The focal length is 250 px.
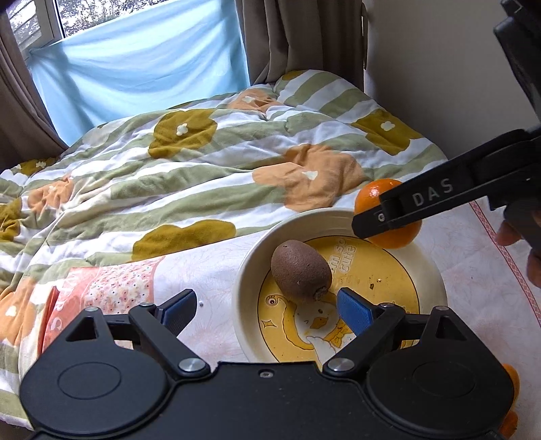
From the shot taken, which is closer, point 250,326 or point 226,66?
point 250,326

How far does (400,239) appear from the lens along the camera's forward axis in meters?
0.17

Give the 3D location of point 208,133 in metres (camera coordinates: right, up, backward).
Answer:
(-0.182, 0.315, -0.730)

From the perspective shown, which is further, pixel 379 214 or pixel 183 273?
pixel 183 273

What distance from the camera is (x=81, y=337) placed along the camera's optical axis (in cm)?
7.4

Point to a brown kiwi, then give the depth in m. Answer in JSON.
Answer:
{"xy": [300, 269], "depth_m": 0.221}

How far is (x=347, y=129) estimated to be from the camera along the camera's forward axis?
70.0cm

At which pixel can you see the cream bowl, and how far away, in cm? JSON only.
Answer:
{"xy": [431, 267], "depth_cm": 21.1}

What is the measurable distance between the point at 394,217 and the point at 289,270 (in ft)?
0.41

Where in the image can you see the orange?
[394,234]

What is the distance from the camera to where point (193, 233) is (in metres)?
0.55

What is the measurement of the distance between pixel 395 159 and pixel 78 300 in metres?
0.80

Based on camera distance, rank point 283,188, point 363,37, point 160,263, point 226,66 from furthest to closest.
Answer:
point 226,66, point 363,37, point 283,188, point 160,263

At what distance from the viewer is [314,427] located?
0.04 meters

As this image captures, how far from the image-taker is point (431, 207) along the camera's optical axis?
0.303 ft

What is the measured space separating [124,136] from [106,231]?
0.47 m

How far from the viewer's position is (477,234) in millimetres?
264

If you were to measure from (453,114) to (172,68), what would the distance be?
1324 mm

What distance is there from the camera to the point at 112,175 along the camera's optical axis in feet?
2.35

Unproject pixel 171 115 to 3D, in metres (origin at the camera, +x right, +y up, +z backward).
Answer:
(-0.359, 0.450, -0.827)
